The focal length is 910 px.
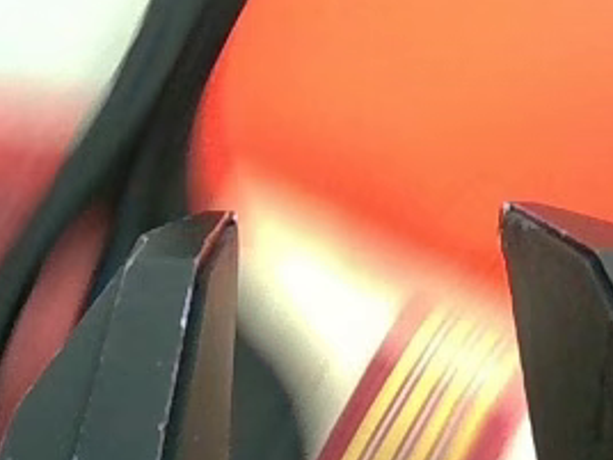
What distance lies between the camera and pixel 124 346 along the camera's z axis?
71mm

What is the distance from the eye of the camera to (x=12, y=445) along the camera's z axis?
0.065m

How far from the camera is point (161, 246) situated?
85mm

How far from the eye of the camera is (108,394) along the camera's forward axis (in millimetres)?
68

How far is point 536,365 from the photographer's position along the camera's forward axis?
0.314 ft
